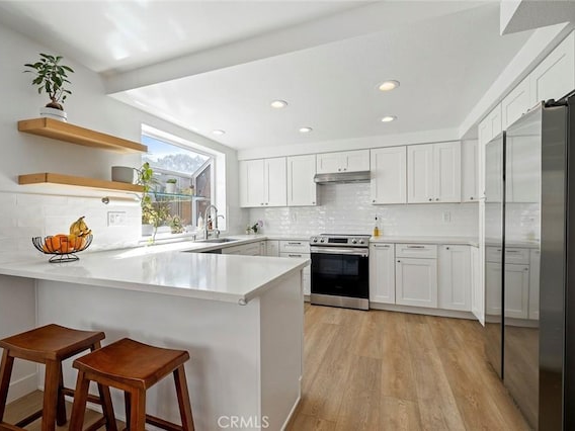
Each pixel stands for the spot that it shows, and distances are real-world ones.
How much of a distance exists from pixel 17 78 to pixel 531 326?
3423mm

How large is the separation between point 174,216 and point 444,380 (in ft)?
10.4

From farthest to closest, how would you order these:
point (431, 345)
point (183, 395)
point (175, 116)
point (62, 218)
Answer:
point (175, 116), point (431, 345), point (62, 218), point (183, 395)

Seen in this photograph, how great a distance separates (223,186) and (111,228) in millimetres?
1978

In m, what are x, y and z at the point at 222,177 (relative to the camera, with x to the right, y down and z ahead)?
(-1.01, -0.58, 4.24)

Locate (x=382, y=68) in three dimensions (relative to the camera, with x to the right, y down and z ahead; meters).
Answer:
(0.70, -1.09, 2.05)

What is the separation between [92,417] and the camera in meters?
1.63

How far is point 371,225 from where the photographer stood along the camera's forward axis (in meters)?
4.11

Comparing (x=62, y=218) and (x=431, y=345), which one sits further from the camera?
(x=431, y=345)

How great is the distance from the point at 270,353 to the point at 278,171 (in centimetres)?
331

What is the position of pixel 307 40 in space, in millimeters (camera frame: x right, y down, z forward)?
(126, -1122, 1773)

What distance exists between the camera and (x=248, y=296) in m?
1.04

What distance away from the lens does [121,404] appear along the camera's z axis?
5.23 feet

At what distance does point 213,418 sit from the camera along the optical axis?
1.34 meters

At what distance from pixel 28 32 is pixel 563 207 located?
325 cm

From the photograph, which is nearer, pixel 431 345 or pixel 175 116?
pixel 431 345

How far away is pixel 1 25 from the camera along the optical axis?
1.73m

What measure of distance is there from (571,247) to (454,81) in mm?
1584

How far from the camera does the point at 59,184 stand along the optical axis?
1799mm

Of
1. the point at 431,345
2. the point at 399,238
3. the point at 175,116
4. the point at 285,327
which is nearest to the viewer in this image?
the point at 285,327

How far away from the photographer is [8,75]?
5.81 feet

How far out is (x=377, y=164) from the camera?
381 centimetres
